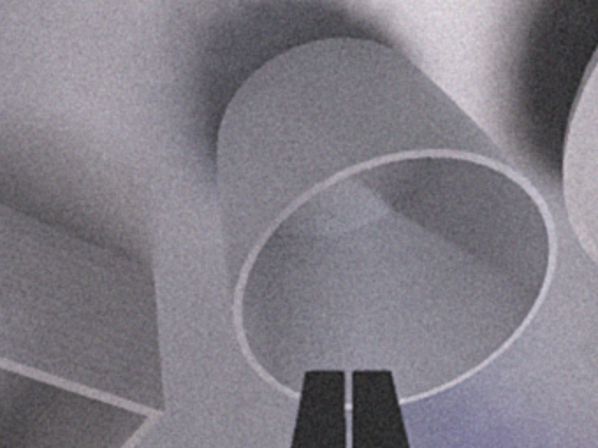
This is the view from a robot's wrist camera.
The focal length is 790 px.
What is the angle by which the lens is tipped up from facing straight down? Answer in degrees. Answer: 39
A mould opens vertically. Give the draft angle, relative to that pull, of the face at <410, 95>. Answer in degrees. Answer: 3
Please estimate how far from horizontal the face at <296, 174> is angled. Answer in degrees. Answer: 89
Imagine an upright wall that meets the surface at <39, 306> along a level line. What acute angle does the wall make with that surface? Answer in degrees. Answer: 0
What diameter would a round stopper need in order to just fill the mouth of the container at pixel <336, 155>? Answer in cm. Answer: 6.5
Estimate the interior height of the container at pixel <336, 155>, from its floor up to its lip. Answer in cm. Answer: 5.7
